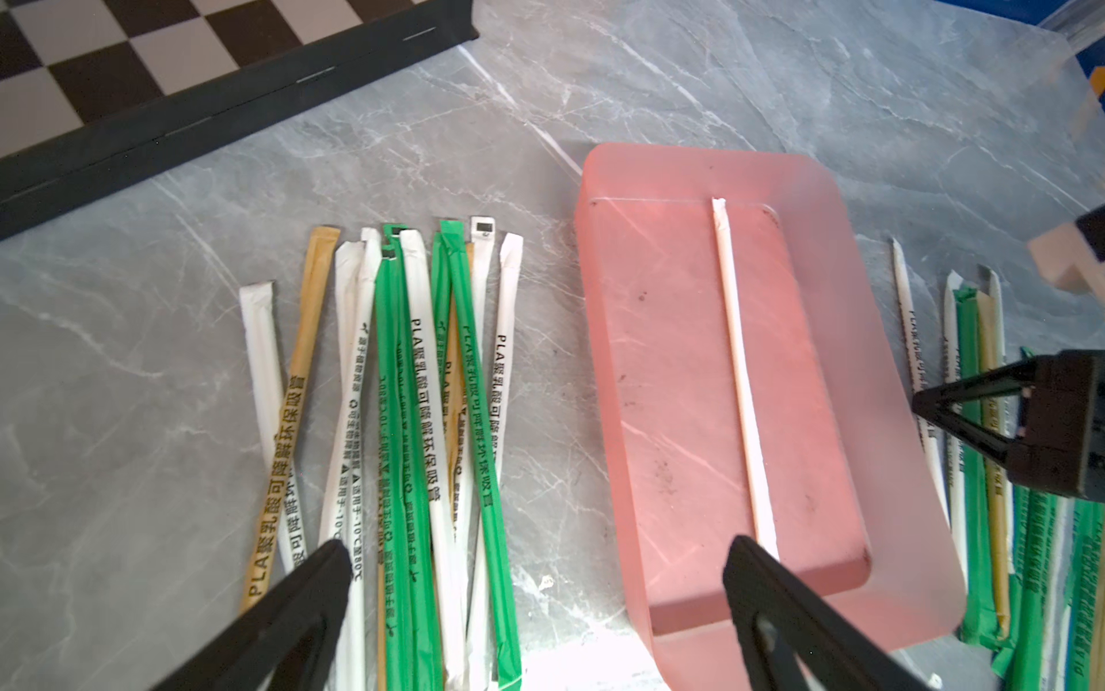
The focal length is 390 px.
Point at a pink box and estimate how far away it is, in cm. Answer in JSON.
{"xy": [865, 540], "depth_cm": 24.7}
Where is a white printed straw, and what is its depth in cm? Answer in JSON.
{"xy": [754, 454], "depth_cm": 23.9}
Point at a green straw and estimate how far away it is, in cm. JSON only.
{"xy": [508, 653], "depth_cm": 18.4}
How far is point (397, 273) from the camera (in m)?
0.23
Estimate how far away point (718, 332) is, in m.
0.26
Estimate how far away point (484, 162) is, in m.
0.26
